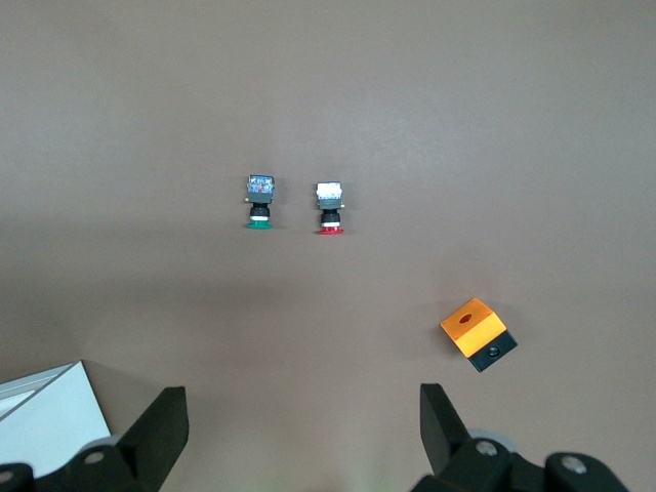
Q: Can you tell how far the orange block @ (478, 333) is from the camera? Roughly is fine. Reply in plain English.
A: The orange block @ (478, 333) sits 23 inches from the camera.
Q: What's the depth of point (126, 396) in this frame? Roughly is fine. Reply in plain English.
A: The depth of point (126, 396) is 26 inches.
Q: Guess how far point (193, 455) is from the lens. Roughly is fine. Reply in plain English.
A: Looking through the camera, point (193, 455) is about 27 inches away.
